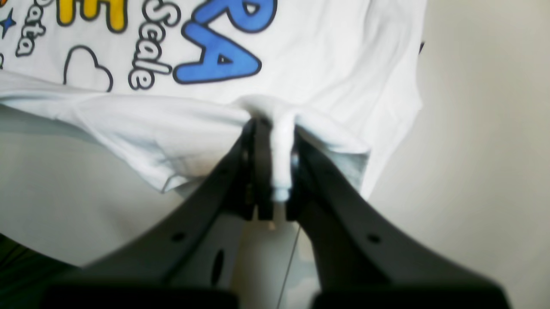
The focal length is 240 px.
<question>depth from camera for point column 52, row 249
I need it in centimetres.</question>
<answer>22.9</answer>
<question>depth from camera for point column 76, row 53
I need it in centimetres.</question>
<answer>21.4</answer>
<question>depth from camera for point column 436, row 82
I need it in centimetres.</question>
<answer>21.8</answer>
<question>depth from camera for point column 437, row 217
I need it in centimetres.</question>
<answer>22.2</answer>
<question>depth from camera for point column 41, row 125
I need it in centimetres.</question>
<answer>22.5</answer>
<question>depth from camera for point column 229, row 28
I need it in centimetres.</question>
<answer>20.5</answer>
